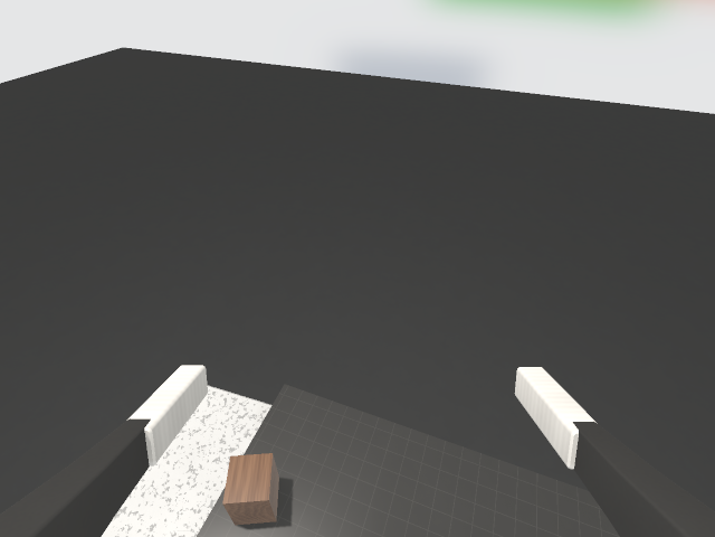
Checking: how far is the block near (251, 489) from my camera right now? Answer in feet.
Answer:
0.9
Please report the distance between the lens and the point at (199, 181). Answer in feet.
Answer:
7.9
Depth ordering question: the point at (683, 265) in front of the point at (565, 212) relative to the camera?
Answer:
yes
I'm trying to figure out if the point at (174, 361) or the point at (227, 290) is closer to the camera. Which?
Answer:
point at (174, 361)
What's the camera depth reading for the point at (613, 290)? Answer in feet.
Answer:
5.8
Tell me how far into the scene the point at (658, 384) sits, measured from the camera. Answer in feet.
Answer:
4.6
